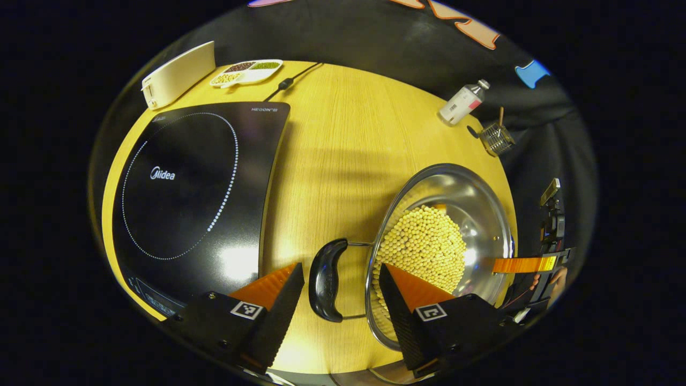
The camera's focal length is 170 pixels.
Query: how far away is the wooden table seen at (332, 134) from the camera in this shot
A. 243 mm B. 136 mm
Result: A.
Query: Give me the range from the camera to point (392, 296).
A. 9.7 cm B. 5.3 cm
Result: A.
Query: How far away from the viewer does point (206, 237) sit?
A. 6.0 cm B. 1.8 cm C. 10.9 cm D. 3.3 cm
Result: C.
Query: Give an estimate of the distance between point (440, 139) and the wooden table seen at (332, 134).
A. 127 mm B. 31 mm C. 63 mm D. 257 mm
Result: D.
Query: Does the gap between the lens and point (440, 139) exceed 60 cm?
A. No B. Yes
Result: A.
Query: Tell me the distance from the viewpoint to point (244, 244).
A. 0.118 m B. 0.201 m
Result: A.
